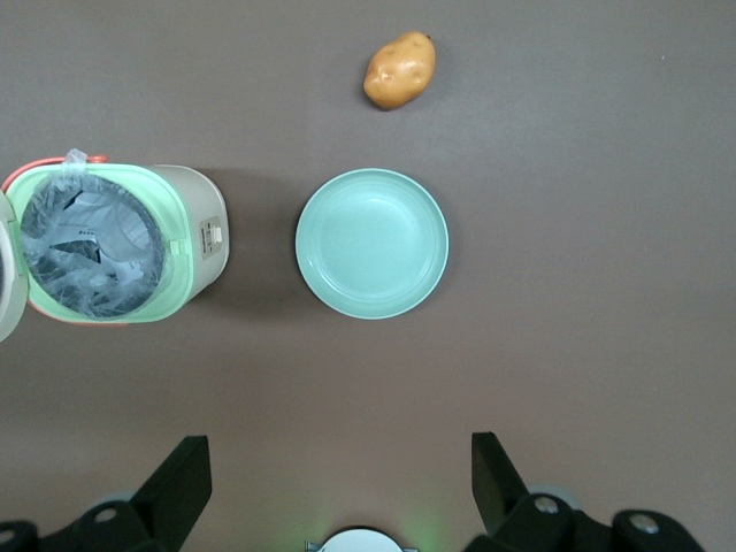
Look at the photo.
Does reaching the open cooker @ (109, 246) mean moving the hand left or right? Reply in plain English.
Left, judging by the image.
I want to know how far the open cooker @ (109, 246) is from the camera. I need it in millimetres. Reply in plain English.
Roughly 425 mm from the viewpoint.
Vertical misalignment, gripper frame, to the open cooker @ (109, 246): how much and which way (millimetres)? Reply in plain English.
Moving 47 mm up aligns it.
